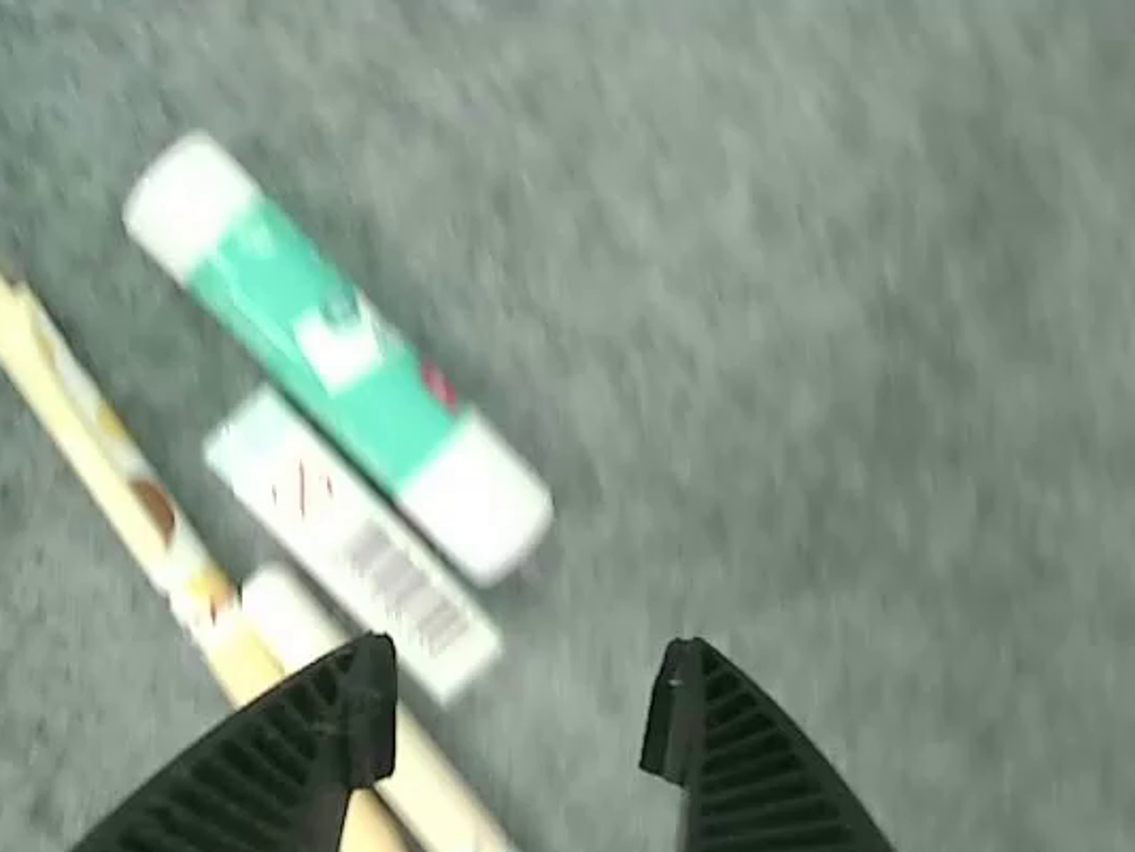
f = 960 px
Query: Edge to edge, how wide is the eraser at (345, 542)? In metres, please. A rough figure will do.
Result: 0.02 m
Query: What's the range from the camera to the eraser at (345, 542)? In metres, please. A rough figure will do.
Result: 0.17 m
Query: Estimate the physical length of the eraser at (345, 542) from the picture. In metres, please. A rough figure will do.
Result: 0.07 m
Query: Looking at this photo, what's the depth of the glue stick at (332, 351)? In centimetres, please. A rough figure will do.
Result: 16 cm
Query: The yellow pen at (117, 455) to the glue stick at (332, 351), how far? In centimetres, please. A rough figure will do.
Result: 4 cm
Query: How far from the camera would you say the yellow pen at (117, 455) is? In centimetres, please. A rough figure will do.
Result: 17 cm
